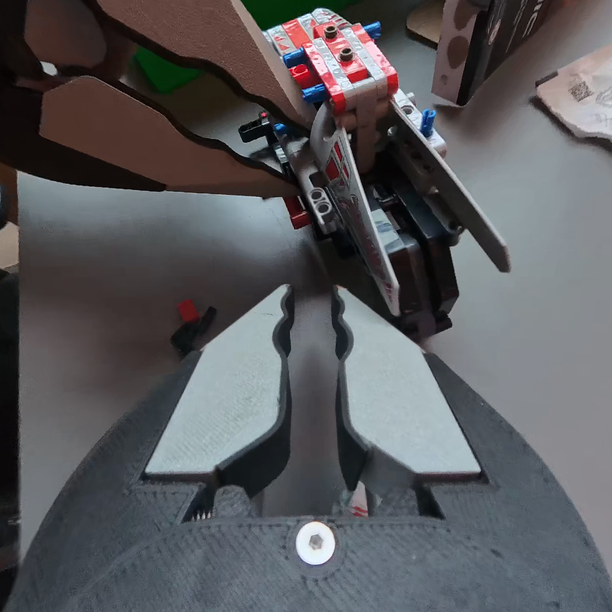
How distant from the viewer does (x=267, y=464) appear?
2.74 inches

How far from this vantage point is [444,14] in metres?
0.187

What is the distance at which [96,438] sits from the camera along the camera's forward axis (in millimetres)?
179

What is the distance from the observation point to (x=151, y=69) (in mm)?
255

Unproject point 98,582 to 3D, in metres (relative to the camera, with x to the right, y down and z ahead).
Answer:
(-0.029, 0.039, 0.045)

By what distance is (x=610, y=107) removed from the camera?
0.195 m

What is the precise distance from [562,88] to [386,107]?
0.172 meters

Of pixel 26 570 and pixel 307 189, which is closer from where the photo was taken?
pixel 26 570

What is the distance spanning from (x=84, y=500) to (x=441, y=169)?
0.433ft

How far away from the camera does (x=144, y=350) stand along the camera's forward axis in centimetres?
19.5

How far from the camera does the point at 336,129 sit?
122mm

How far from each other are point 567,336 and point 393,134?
130 millimetres

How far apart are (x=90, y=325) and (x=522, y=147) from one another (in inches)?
11.50

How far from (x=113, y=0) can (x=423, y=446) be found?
0.152 meters

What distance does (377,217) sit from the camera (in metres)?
0.126

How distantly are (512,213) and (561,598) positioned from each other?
0.630 feet

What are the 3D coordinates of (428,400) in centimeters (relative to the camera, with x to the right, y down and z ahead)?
(3.0, 2.3, 7.8)

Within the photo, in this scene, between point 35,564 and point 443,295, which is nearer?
point 35,564

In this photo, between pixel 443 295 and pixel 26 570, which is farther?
pixel 443 295

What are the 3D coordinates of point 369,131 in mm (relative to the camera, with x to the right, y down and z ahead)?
(25, -67, 128)

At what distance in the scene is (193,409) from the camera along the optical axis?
76 millimetres
